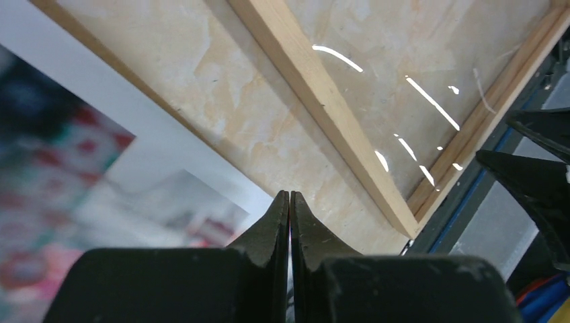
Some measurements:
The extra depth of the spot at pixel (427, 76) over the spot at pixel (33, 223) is 13 cm.
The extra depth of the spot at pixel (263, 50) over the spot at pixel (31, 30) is 6 cm.
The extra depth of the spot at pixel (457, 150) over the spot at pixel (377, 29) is 12 cm.
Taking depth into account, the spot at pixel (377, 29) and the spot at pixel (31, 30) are 18 cm apart.
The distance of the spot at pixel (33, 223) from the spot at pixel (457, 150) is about 35 cm.
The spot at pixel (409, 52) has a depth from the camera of 22 cm.
